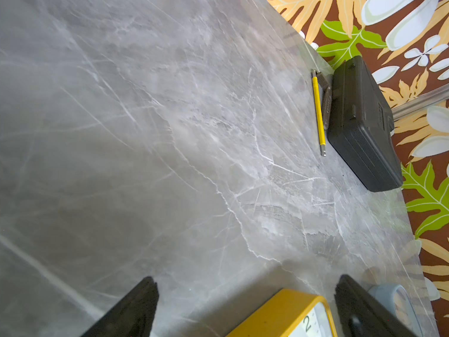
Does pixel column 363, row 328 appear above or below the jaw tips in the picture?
below
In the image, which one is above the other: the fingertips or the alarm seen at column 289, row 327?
the fingertips
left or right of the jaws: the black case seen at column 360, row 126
right
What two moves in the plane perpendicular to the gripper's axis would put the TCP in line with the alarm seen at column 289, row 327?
33mm right; 77mm down
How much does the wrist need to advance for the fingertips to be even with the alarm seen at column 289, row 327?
around 24mm
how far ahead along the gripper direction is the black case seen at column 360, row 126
around 270mm
